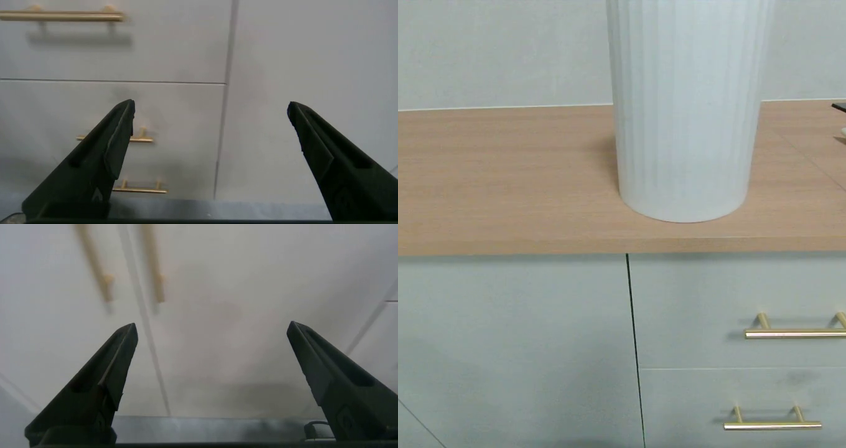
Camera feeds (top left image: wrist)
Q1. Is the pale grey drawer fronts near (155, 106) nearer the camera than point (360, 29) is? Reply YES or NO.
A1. NO.

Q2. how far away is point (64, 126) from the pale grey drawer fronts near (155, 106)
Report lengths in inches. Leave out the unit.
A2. 8.2

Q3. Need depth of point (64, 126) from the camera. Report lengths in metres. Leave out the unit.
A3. 0.415

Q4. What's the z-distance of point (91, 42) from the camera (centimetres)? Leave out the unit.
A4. 27.7

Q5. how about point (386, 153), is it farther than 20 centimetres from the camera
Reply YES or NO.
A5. YES.

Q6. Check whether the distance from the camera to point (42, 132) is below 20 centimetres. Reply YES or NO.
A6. NO.

